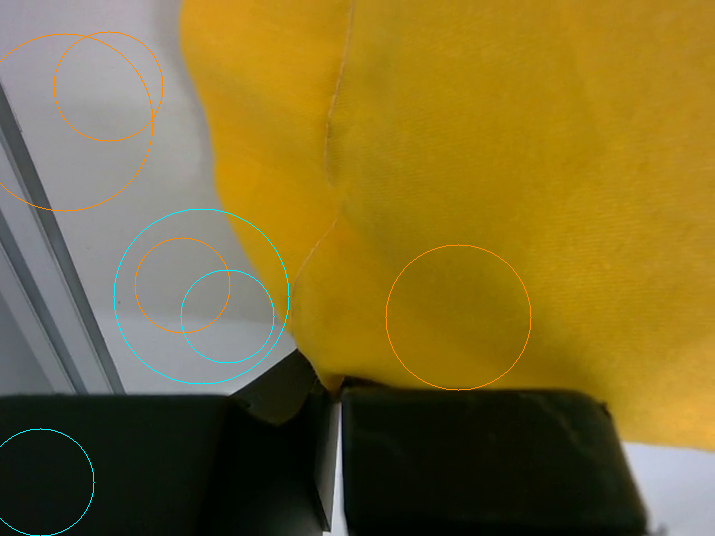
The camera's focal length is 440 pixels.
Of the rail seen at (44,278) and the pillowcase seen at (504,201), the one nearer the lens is the pillowcase.
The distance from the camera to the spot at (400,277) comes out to 0.081 m.
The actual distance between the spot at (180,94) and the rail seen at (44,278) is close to 0.080 m.
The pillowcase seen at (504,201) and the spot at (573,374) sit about 0.030 m from each other.
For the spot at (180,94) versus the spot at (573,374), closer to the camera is the spot at (573,374).
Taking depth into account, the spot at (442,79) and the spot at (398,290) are 0.037 m apart.
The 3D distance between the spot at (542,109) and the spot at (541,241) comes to 0.020 m.
